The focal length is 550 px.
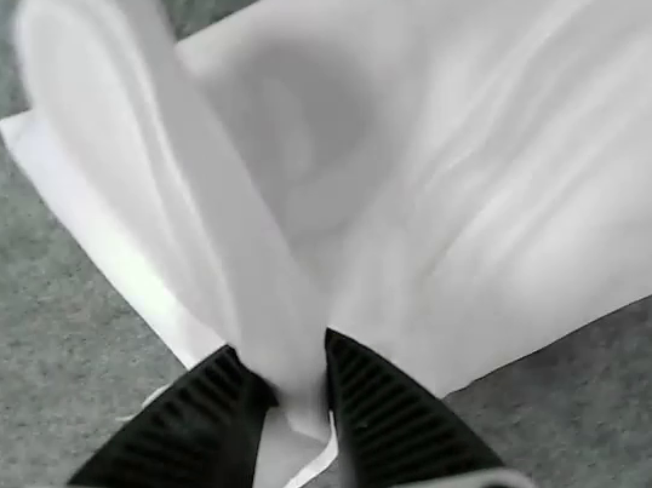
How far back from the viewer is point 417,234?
0.601 ft

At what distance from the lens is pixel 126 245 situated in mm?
186

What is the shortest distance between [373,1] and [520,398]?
0.149 metres

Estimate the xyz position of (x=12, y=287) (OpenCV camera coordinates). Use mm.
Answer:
(-110, 15, 195)

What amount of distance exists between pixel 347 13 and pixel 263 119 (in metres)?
0.039

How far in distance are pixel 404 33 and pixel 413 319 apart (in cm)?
9.5

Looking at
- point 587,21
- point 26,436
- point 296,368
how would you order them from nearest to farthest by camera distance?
point 296,368
point 587,21
point 26,436

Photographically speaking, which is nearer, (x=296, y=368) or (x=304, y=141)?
(x=296, y=368)

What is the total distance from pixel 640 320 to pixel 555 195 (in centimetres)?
5.9

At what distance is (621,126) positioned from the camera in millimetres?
169

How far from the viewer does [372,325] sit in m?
0.195

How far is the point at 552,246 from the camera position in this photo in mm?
182

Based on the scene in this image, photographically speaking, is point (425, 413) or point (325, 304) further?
point (325, 304)

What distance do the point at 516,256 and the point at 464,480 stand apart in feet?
0.381

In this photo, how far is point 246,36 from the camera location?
161 millimetres

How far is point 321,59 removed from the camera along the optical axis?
16.3cm

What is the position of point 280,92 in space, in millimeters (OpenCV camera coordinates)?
(-14, -46, 167)

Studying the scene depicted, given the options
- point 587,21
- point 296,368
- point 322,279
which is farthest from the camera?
point 322,279

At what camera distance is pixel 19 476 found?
226 mm

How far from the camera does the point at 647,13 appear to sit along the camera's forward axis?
6.20 inches

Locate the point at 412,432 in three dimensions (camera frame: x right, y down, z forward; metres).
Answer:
(0.015, 0.032, 0.095)

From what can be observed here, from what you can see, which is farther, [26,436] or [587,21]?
[26,436]

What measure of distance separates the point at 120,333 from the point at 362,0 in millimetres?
140
